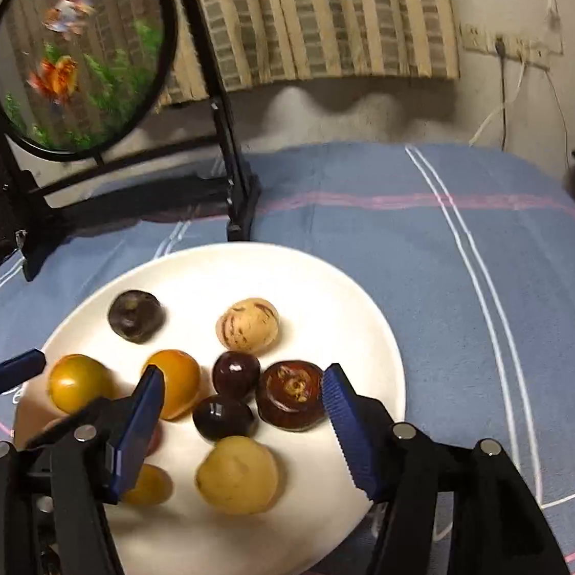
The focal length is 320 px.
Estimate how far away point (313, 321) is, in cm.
20.2
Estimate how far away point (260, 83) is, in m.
0.743
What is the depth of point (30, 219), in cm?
40.3
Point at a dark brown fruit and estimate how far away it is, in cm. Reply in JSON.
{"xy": [288, 395], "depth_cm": 15.5}
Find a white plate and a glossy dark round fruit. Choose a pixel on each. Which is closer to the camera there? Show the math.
White plate: at (179, 550), depth ≈ 11.6 cm
Glossy dark round fruit: at (237, 372), depth ≈ 17.0 cm
Compare the depths: 11.6 < 17.0
Answer: white plate
